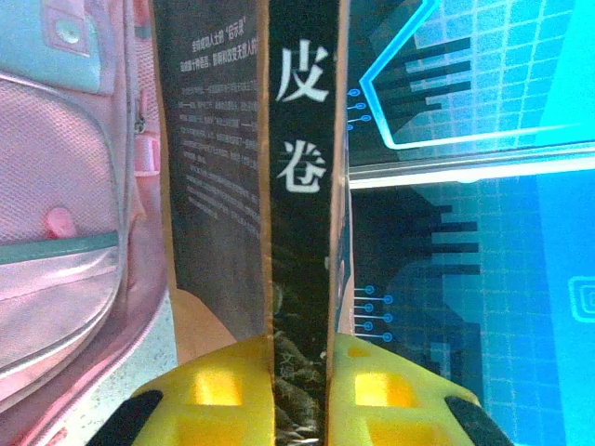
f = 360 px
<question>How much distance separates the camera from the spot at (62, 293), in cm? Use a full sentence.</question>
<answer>The spot at (62, 293) lies at roughly 19.6 centimetres from the camera.</answer>
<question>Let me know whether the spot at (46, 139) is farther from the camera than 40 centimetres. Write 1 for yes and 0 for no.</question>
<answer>0</answer>
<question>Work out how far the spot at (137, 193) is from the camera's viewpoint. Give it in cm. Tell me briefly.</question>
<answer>The spot at (137, 193) is at a depth of 27.0 centimetres.</answer>
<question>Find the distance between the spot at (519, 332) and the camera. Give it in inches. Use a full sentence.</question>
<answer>Relative to the camera, the spot at (519, 332) sits at a depth of 24.5 inches.</answer>
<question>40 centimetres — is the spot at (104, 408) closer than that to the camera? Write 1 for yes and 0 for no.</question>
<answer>1</answer>
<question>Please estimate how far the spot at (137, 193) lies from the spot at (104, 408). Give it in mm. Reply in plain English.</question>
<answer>Straight-line distance, the spot at (137, 193) to the spot at (104, 408): 181 millimetres.</answer>
